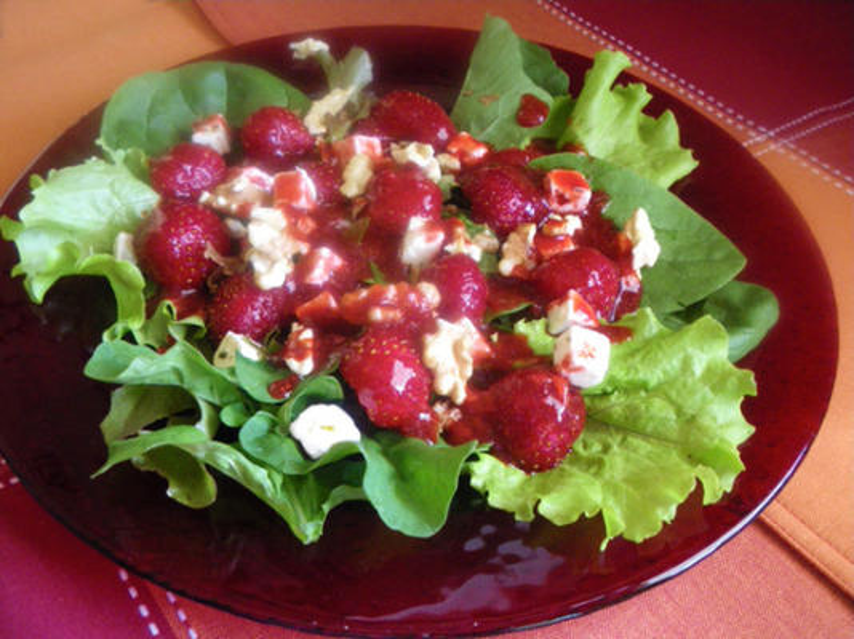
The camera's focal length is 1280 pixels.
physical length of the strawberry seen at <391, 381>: 3.3 centimetres
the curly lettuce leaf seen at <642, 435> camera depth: 36.2 centimetres
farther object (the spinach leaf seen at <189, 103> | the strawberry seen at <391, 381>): The spinach leaf
